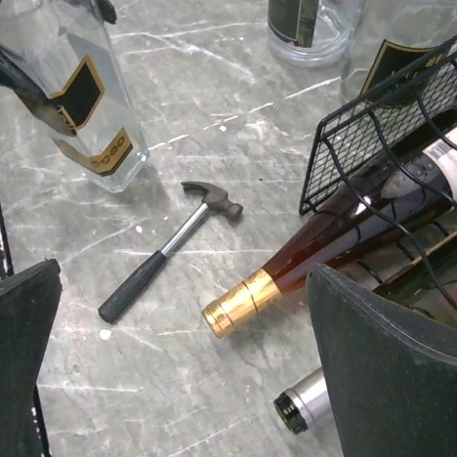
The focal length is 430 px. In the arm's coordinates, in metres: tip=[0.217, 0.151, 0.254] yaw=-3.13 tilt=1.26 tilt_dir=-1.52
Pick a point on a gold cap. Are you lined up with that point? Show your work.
Gold cap: pixel (228, 312)
Spot straight below the gripper: (222, 347)
Gap right in the picture ≈ 0.008 m
Gap up in the picture ≈ 0.022 m
Picture right, in the arm's axes = (cos(yaw), sin(yaw)) = (cos(-3.13), sin(-3.13)) = (-1.000, -0.012)
Picture up, in the arm's axes = (-sin(yaw), cos(yaw)) = (0.012, -1.000)
Move = gap right × picture right + gap up × picture up = 0.008 × (-1.000, -0.012) + 0.022 × (0.012, -1.000) = (-0.008, -0.022) m
Goal = tip + move = (0.217, 0.151) + (-0.008, -0.022) = (0.209, 0.129) m
Length of the move = √((-0.008)² + (-0.022)²) = 0.023 m
Lined up (within 0.02 m)? 0.023 ≥ 0.02, so no
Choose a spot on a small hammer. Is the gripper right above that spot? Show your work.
Small hammer: pixel (216, 202)
Spot straight below the gripper: (222, 347)
Gap right in the picture ≈ -0.002 m
Gap up in the picture ≈ 0.135 m
Picture right, in the arm's axes = (cos(yaw), sin(yaw)) = (cos(-3.13), sin(-3.13)) = (-1.000, -0.012)
Picture up, in the arm's axes = (-sin(yaw), cos(yaw)) = (0.012, -1.000)
Move = gap right × picture right + gap up × picture up = -0.002 × (-1.000, -0.012) + 0.135 × (0.012, -1.000) = (0.004, -0.135) m
Goal = tip + move = (0.217, 0.151) + (0.004, -0.135) = (0.221, 0.016) m
Length of the move = √(0.004² + (-0.135)²) = 0.135 m
Lined up (within 0.02 m)? 0.135 ≥ 0.02, so no
